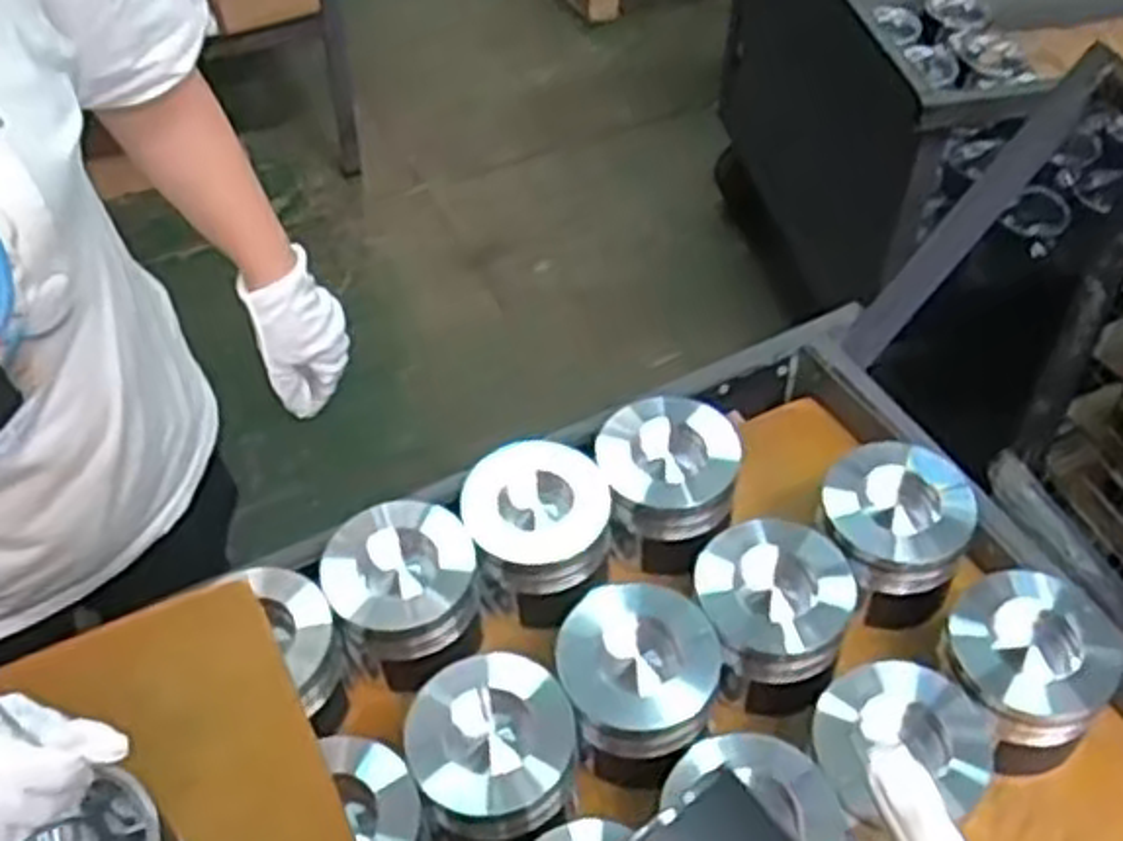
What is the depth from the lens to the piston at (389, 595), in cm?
88.2
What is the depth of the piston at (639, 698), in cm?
81.9
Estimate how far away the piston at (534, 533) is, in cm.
91.3
